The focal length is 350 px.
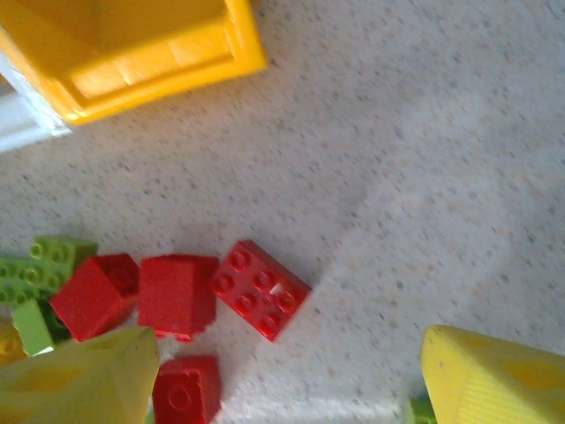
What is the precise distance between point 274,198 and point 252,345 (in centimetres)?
8.6

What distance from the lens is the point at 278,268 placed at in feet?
0.604

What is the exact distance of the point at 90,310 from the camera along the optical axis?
18.8 cm

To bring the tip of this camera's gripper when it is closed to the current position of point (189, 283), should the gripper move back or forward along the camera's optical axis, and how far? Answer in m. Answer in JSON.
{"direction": "forward", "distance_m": 0.083}

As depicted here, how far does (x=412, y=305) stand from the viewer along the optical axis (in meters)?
0.181

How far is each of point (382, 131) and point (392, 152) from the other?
0.042ft

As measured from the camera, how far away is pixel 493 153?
0.174 metres

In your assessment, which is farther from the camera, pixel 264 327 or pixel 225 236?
pixel 225 236

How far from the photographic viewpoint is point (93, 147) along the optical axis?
0.747ft

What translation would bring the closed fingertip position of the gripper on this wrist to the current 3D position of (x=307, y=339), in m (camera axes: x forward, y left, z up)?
(0.100, -0.012, -0.035)

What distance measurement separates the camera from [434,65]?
0.596 ft

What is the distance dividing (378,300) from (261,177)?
0.094 metres

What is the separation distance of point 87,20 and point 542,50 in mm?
258

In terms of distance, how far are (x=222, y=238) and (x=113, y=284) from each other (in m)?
0.064

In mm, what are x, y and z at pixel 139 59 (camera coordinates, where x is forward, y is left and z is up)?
(174, 73, 79)

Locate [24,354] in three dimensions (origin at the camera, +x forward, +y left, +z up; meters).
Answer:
(0.216, 0.164, -0.088)

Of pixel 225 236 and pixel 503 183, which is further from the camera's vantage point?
pixel 225 236

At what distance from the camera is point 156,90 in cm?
18.3

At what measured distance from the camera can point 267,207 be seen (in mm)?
200

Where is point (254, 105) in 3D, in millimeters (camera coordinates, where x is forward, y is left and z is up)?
(203, 17, 65)

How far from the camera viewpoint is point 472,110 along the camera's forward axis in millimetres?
177

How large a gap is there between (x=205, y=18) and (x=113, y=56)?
0.064 meters

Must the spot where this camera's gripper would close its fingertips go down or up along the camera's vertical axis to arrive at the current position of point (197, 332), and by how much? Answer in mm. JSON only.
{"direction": "down", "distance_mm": 28}

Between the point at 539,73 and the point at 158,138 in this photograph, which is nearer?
the point at 539,73

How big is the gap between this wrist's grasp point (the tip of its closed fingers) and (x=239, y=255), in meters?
0.092
